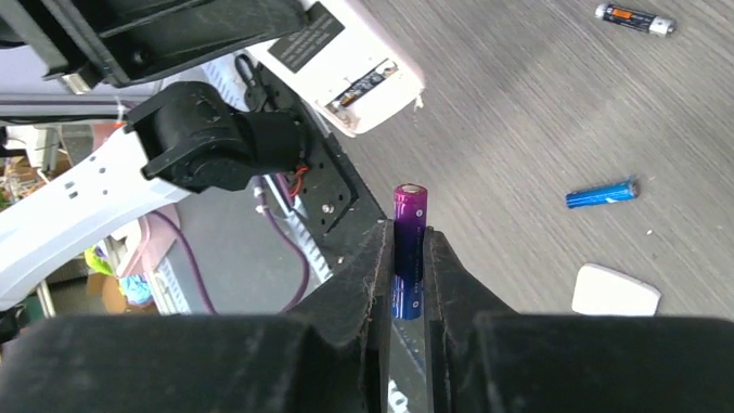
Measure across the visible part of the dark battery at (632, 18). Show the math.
Actual size ≈ 4.4 cm
Edges: (596, 9), (674, 29)
Apparent size = √((674 − 596)² + (29 − 9)²) = 81 px
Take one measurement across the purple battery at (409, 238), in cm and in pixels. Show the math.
Actual size ≈ 3.8 cm
Edges: (407, 319), (411, 185)
Apparent size = √((411 − 407)² + (319 − 185)²) = 134 px
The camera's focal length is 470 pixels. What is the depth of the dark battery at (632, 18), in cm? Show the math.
Distance = focal length × actual size ÷ apparent size = 470 × 4.4 ÷ 81 = 25.5 cm
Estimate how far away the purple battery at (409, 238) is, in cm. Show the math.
Distance = focal length × actual size ÷ apparent size = 470 × 3.8 ÷ 134 = 13.3 cm
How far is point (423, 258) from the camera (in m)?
0.120
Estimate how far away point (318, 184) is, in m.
0.469
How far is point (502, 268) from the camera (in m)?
0.350
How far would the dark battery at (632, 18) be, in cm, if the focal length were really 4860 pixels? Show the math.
Distance = focal length × actual size ÷ apparent size = 4860 × 4.4 ÷ 81 = 264.0 cm
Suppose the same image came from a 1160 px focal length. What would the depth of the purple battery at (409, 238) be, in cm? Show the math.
Distance = focal length × actual size ÷ apparent size = 1160 × 3.8 ÷ 134 = 32.9 cm
